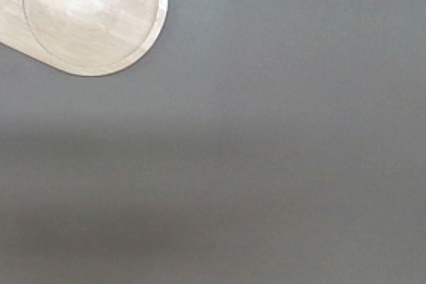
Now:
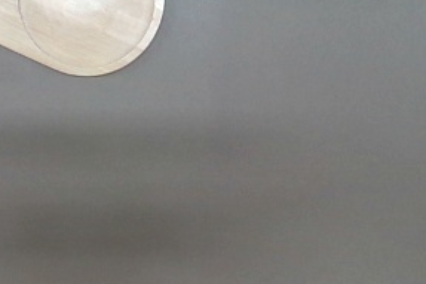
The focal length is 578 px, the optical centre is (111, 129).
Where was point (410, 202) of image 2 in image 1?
[411, 203]
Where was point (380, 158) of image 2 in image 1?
[382, 159]
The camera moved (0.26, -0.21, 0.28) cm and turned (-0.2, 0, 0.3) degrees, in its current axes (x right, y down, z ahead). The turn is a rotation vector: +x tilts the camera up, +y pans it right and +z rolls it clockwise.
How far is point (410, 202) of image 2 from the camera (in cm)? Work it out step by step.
Same point in image 1: (411, 203)
Lens distortion: small
With the camera's turn undone = (411, 203) rotated by (0.2, 0, -0.3) degrees = (411, 199)
Disparity in y = 199 − 202 = -3 px, too small to triangulate
Depth ≈ 54.2 cm
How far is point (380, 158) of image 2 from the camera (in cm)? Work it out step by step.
Same point in image 1: (382, 159)
Lens distortion: small
With the camera's turn undone = (382, 159) rotated by (0.2, 0, -0.3) degrees = (382, 156)
Disparity in x = 382 − 380 = 2 px, too small to triangulate
Depth ≈ 53.5 cm
